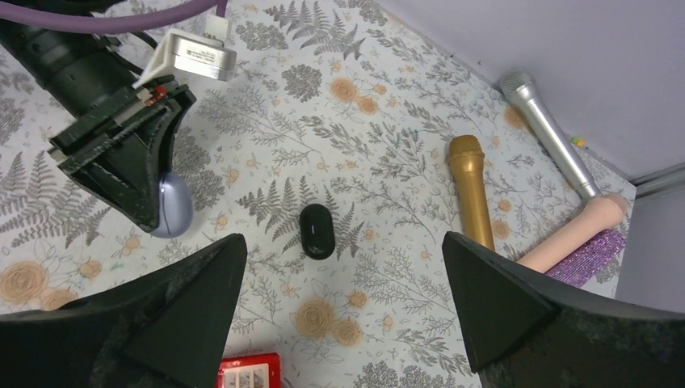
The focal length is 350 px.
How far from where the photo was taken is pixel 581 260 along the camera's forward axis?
1.571 feet

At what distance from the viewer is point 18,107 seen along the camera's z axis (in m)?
0.385

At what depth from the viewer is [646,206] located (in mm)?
590

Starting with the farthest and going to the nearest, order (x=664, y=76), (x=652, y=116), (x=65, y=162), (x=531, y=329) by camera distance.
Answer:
(x=652, y=116) → (x=664, y=76) → (x=65, y=162) → (x=531, y=329)

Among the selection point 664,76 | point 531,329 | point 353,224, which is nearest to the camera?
point 531,329

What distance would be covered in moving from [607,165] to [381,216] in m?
0.463

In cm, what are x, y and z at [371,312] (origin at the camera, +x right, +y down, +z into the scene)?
(3.0, 13.6, 41.4)

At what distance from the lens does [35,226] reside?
353 mm

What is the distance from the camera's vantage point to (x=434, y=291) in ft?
1.453

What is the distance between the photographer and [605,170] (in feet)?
1.952

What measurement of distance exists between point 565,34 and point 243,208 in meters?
0.505

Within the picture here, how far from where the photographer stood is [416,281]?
0.441 m

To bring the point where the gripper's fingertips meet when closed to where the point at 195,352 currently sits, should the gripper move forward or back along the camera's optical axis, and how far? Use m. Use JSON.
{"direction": "back", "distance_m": 0.048}

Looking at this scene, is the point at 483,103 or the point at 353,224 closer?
the point at 353,224

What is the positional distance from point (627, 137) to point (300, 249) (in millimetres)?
561

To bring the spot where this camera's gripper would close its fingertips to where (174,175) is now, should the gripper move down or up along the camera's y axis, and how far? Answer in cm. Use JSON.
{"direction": "up", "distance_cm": 3.9}

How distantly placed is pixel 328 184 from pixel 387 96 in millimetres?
174

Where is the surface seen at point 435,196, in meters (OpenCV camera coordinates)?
(0.126, -0.003, 0.489)

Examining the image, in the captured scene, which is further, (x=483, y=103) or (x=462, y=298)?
(x=483, y=103)

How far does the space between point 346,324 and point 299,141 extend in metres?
0.236

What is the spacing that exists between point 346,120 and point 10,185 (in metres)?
0.386

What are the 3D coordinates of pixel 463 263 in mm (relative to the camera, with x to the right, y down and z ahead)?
(42, 24, 125)

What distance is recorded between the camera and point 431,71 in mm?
563

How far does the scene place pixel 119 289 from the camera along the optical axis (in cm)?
8.7

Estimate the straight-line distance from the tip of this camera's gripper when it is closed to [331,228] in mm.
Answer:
265

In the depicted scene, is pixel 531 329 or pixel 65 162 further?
pixel 65 162

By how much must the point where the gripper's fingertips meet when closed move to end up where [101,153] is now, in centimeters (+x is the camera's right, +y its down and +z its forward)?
(-19.3, -5.3, 12.5)
